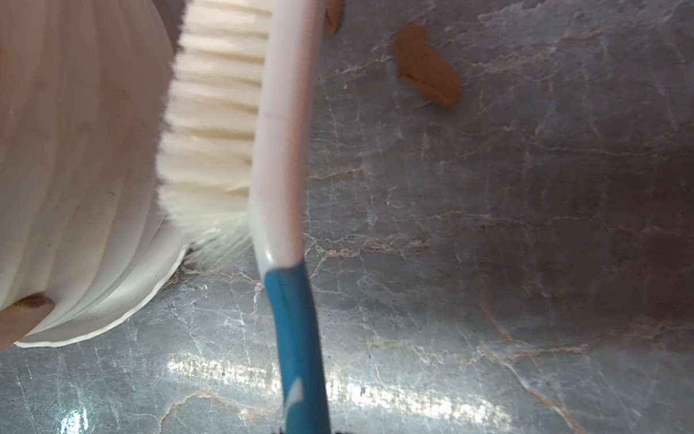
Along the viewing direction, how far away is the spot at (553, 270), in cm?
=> 19.0
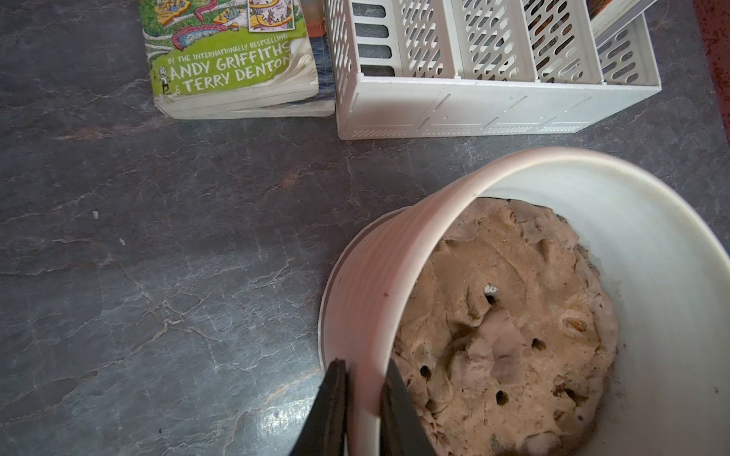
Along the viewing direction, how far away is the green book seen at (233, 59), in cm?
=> 21.0
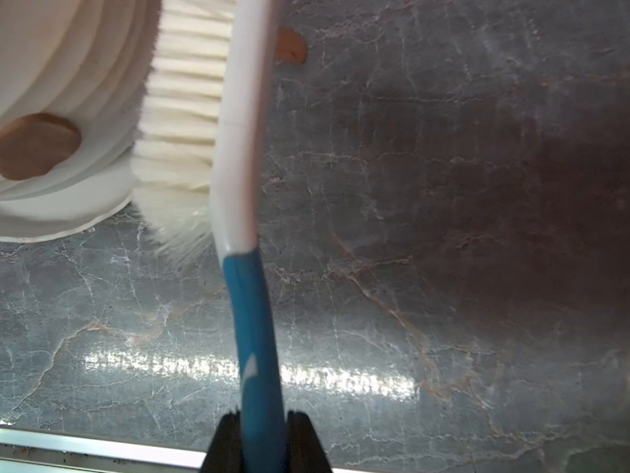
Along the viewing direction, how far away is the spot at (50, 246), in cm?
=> 20.0
